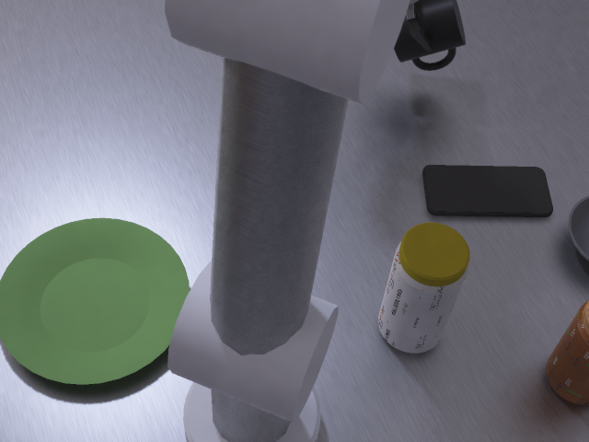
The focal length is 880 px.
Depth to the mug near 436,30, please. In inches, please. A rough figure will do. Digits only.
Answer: 41
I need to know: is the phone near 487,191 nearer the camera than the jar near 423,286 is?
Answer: No.
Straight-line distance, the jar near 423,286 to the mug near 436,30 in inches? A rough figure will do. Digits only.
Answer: 15
